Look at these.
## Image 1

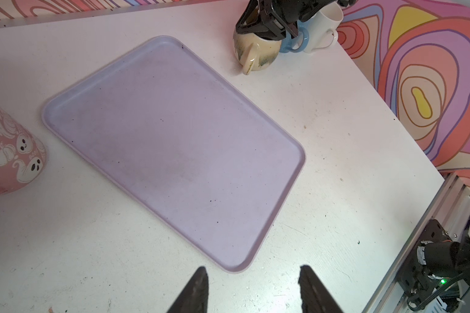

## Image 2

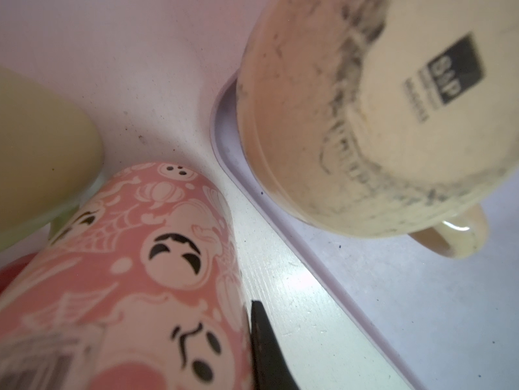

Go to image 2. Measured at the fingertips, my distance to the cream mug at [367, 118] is 85 mm.
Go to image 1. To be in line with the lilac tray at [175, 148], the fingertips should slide 131 mm left.
